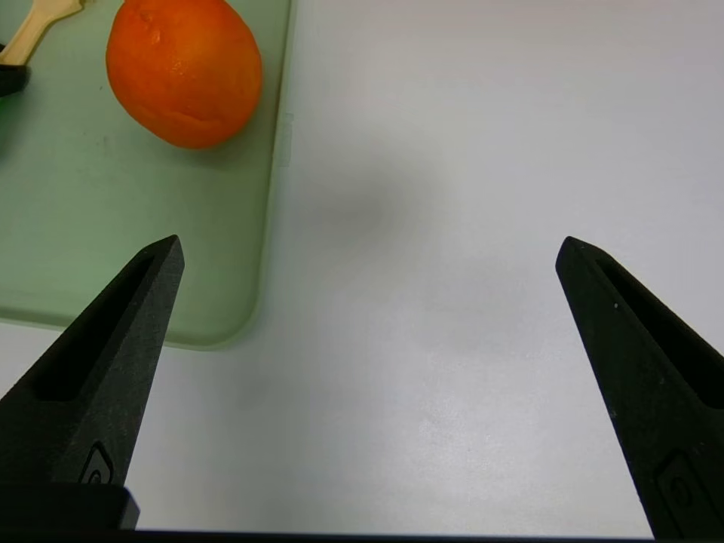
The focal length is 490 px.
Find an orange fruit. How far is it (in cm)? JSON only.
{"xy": [182, 50], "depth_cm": 21.5}
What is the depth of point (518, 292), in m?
0.27
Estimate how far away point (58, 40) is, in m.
0.30
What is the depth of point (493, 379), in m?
0.27
